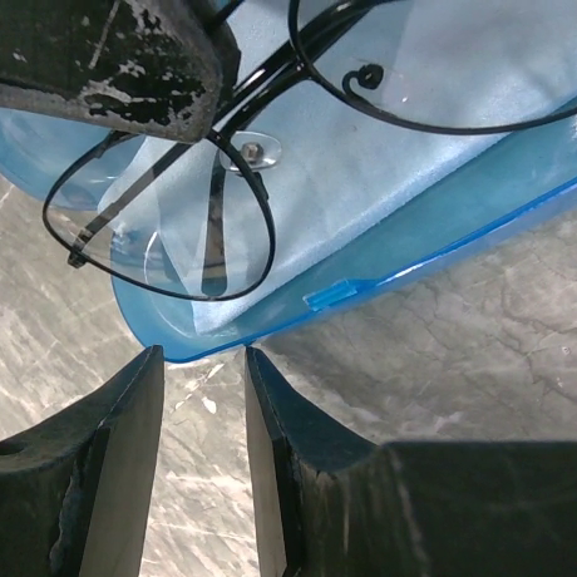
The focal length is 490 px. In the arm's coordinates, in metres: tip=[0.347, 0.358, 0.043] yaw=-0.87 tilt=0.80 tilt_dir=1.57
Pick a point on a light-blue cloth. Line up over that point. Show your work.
Light-blue cloth: pixel (509, 59)
Where the gripper would land: (241, 335)
Offset right in the image ≈ 0.063 m
Offset up in the image ≈ 0.081 m
Image right, in the arm's axes = (cos(yaw), sin(yaw)) = (cos(-0.87), sin(-0.87)) = (0.645, -0.764)
Image up, in the arm's axes = (-sin(yaw), cos(yaw)) = (0.764, 0.645)
Move = offset right × image right + offset up × image up = 0.063 × (0.645, -0.764) + 0.081 × (0.764, 0.645) = (0.103, 0.004) m
Goal = tip + move = (0.347, 0.358) + (0.103, 0.004) = (0.450, 0.362) m
Length of the move = √(0.103² + 0.004²) = 0.103 m
Lined up before the move (within 0.02 m)? 0.103 ≥ 0.02, so no
